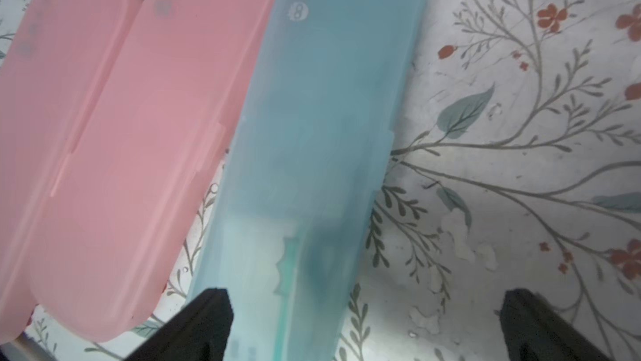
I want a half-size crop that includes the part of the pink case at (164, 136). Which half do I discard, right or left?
Right
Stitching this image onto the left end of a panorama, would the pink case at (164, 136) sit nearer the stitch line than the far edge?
No
